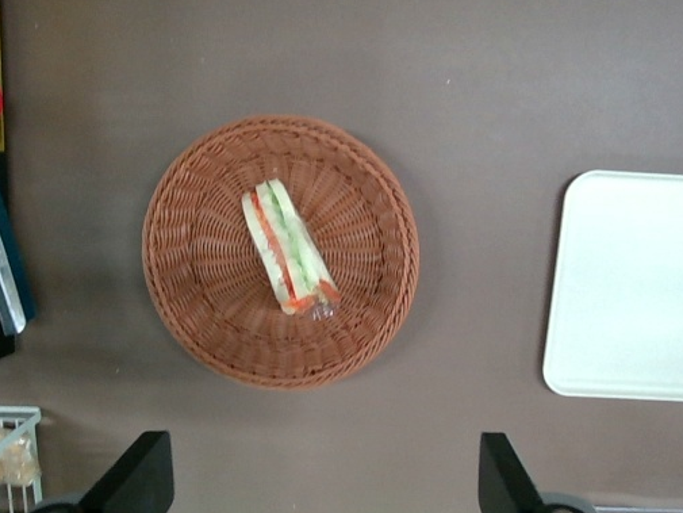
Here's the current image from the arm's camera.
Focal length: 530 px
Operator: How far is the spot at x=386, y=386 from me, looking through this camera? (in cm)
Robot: 63.0cm
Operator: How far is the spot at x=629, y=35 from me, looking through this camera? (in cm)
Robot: 54.5cm
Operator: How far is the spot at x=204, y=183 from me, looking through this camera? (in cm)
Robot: 58.3cm
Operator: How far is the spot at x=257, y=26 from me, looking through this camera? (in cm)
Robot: 57.0cm
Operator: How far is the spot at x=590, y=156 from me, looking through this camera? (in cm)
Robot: 56.8cm
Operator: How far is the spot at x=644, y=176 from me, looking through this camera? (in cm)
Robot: 56.5cm
